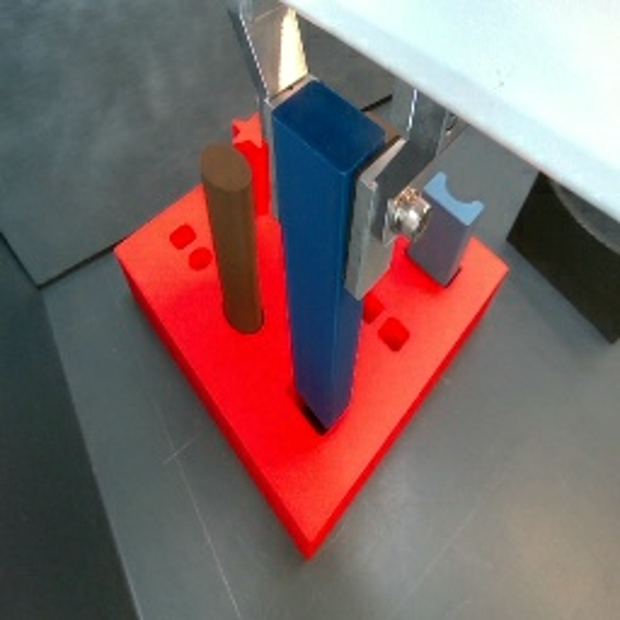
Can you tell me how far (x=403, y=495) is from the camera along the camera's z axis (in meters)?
0.274

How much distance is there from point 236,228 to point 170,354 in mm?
147

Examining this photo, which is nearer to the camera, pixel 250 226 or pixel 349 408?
pixel 250 226

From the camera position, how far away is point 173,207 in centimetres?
32.7

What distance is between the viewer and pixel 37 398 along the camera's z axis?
26.0 cm

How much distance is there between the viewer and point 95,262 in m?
0.360

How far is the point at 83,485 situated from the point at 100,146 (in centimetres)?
22.9

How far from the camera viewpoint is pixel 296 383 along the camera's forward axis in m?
0.239

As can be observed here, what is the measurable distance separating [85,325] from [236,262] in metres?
0.184

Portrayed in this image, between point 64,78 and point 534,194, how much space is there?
17.13 inches

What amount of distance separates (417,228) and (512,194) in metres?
0.377

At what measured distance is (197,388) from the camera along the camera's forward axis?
0.936 ft

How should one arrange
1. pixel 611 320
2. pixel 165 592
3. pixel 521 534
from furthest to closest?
pixel 611 320 > pixel 521 534 > pixel 165 592

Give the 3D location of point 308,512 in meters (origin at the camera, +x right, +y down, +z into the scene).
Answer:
(0.004, 0.087, 0.220)

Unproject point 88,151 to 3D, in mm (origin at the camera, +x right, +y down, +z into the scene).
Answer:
(-198, -112, 347)

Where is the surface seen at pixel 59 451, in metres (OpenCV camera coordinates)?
(-0.164, 0.070, 0.252)

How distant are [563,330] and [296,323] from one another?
11.16 inches

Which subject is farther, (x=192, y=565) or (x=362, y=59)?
(x=362, y=59)

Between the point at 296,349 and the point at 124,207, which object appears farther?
the point at 124,207

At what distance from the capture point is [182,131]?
1.256 ft

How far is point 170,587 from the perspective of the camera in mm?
243

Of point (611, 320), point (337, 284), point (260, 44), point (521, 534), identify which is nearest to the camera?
point (260, 44)

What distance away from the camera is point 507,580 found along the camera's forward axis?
25.1cm
